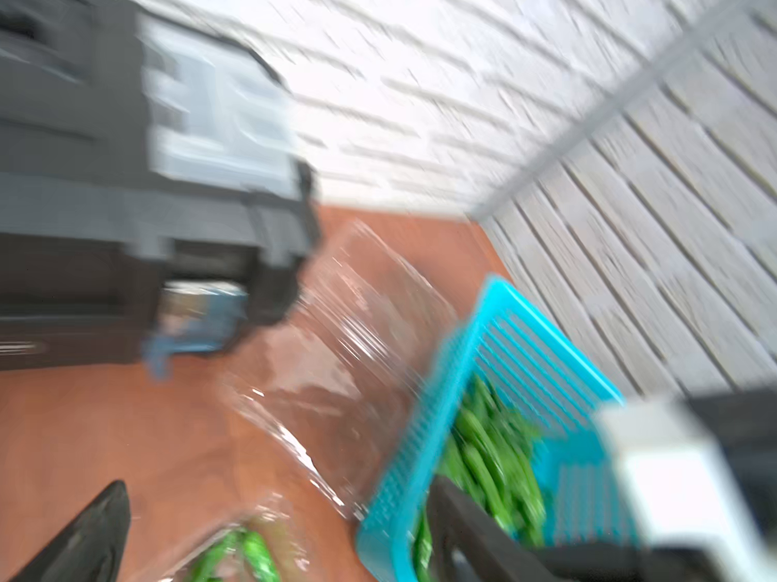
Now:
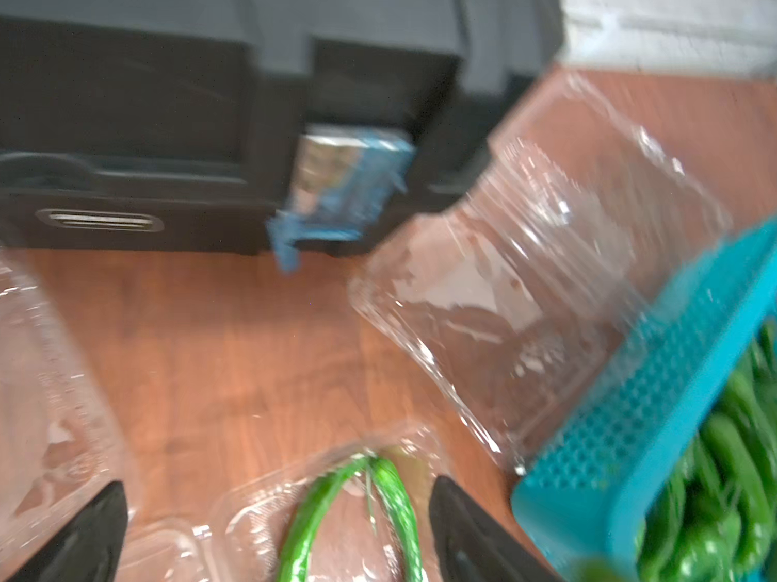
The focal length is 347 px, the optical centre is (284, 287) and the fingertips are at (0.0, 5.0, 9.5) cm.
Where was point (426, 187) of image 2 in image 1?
[260, 312]
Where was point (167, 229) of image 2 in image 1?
[48, 351]
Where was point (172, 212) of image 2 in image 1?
[55, 339]
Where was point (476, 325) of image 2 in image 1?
[319, 402]
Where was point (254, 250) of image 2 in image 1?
[131, 360]
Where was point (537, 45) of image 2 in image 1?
[304, 240]
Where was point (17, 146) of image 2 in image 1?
out of view
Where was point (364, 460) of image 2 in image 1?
[233, 536]
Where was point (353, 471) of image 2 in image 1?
[224, 549]
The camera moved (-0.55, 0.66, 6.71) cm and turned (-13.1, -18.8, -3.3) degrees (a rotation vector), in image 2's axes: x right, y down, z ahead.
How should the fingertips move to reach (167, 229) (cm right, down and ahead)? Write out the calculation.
In image 1: (48, 351)
Lens distortion: small, but non-square pixels can throw off triangulation
Estimated depth ≈ 20.3 cm
Right of the camera ≈ -6.9 cm
Down from the camera ≈ -3.2 cm
From the fingertips = (right, down, depth) − fingertips = (-6.9, -3.2, 20.3) − (0.0, 5.0, 9.5) = (-6.9, -8.2, 10.8) cm
Between the fingers? no
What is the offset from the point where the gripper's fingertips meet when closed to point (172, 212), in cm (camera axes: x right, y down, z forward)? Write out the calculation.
In image 1: (55, 339)
Lens distortion: small, but non-square pixels can throw off triangulation
Estimated depth ≈ 18.0 cm
Right of the camera ≈ -5.8 cm
Down from the camera ≈ -3.7 cm
From the fingertips = (right, down, depth) − fingertips = (-5.8, -3.7, 18.0) − (0.0, 5.0, 9.5) = (-5.8, -8.7, 8.5) cm
Between the fingers? no
